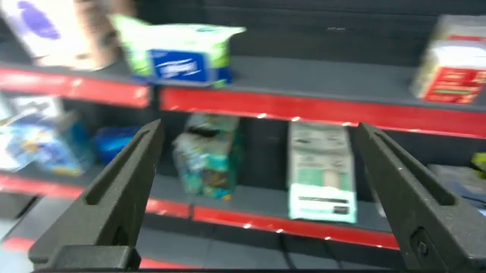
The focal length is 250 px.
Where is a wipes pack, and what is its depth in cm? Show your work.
Pixel: (176, 52)
Endpoints: (171, 83), (177, 24)
Apparent size = sqrt((177 - 171)**2 + (83 - 24)**2) = 59 px
Actual size ~ 9.3 cm
Depth = focal length * actual size / apparent size = 250 * 9.3 / 59 = 39.4 cm
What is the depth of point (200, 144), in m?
0.597
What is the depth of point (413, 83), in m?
0.436
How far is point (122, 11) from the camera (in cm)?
51.3
